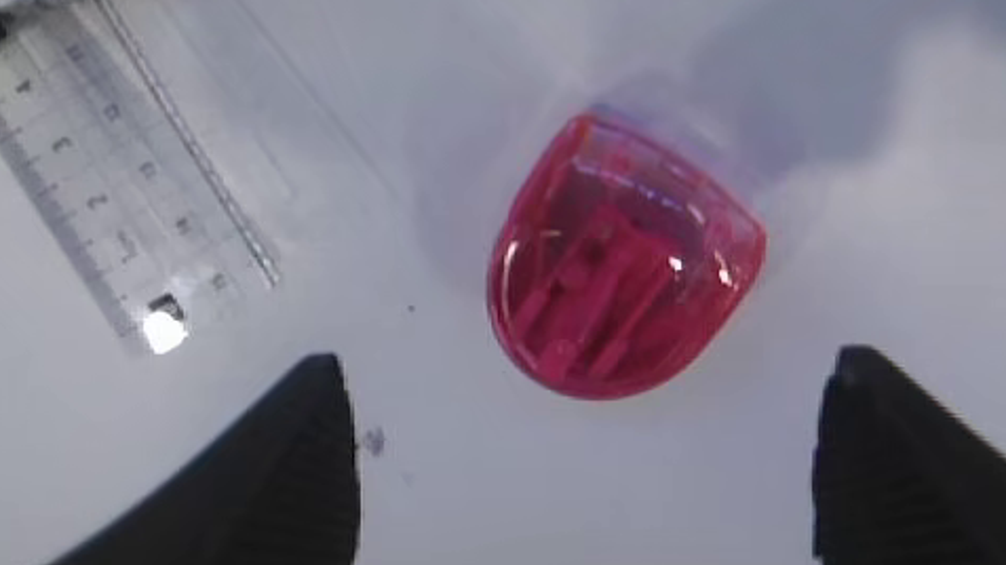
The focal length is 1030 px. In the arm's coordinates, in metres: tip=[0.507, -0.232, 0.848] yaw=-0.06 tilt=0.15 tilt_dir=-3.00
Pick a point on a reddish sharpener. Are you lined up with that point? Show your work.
Reddish sharpener: at (629, 258)
Going straight down, the gripper lands at: (610, 222)
Error right in the image ≈ 0.003 m
Error up in the image ≈ -0.006 m
Image right, in the arm's axes = (cos(yaw), sin(yaw)) = (cos(-0.06), sin(-0.06)) = (0.998, -0.060)
Image up, in the arm's axes = (-sin(yaw), cos(yaw)) = (0.060, 0.998)
Move = error right · image right + error up · image up = 0.003 · (0.998, -0.060) + (-0.006) · (0.060, 0.998) = (0.003, -0.006) m
Goal = tip + move = (0.507, -0.232) + (0.003, -0.006) = (0.510, -0.238) m
Length of the move = √(0.003² + (-0.006)²) = 0.007 m
Lined up (within 0.02 m)? 0.007 < 0.02, so yes
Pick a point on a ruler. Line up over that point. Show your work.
Ruler: at (70, 100)
Going straight down, the gripper lands at: (610, 222)
Error right in the image ≈ -0.086 m
Error up in the image ≈ 0.012 m
Image right, in the arm's axes = (cos(yaw), sin(yaw)) = (cos(-0.06), sin(-0.06)) = (0.998, -0.060)
Image up, in the arm's axes = (-sin(yaw), cos(yaw)) = (0.060, 0.998)
Move = error right · image right + error up · image up = -0.086 · (0.998, -0.060) + 0.012 · (0.060, 0.998) = (-0.085, 0.017) m
Goal = tip + move = (0.507, -0.232) + (-0.085, 0.017) = (0.422, -0.215) m
Length of the move = √((-0.085)² + 0.017²) = 0.087 m
Lined up already (within 0.02 m)? 0.087 ≥ 0.02, so no
